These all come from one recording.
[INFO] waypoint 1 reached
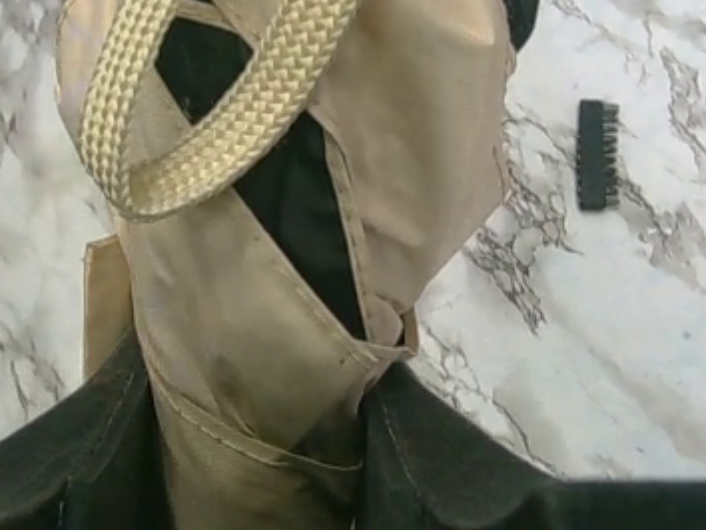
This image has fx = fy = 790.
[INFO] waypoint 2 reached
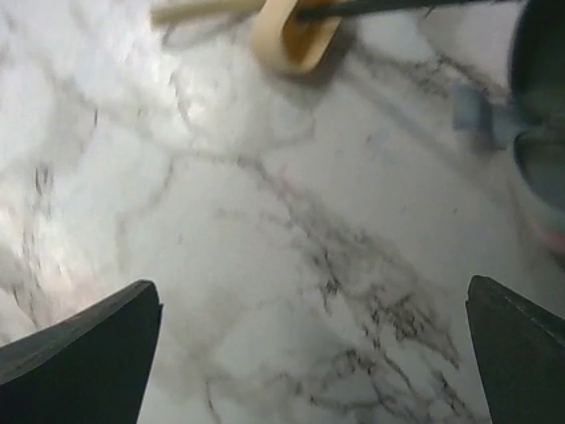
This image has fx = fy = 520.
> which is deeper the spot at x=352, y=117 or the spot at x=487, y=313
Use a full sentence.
Ranking the spot at x=352, y=117 and the spot at x=487, y=313 by depth, the farther comes out as the spot at x=352, y=117.
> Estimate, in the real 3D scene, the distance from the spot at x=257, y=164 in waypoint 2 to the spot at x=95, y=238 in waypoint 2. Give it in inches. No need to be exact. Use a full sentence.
The actual distance between the spot at x=257, y=164 in waypoint 2 and the spot at x=95, y=238 in waypoint 2 is close to 3 inches.
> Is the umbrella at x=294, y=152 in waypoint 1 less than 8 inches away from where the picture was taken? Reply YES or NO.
YES
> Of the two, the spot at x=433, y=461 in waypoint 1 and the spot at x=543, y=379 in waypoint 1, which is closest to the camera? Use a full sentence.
The spot at x=433, y=461 in waypoint 1 and the spot at x=543, y=379 in waypoint 1 differ in depth, and the closer of them is the spot at x=433, y=461 in waypoint 1.
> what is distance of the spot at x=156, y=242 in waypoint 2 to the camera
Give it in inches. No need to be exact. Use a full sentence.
Looking through the camera, the spot at x=156, y=242 in waypoint 2 is about 9 inches away.
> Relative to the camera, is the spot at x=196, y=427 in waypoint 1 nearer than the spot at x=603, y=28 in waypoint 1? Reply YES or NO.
YES
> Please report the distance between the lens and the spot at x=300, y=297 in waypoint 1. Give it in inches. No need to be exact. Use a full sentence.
The spot at x=300, y=297 in waypoint 1 is at a depth of 4 inches.
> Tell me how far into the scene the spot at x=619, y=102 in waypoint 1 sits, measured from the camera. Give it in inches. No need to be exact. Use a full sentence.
The spot at x=619, y=102 in waypoint 1 is at a depth of 20 inches.
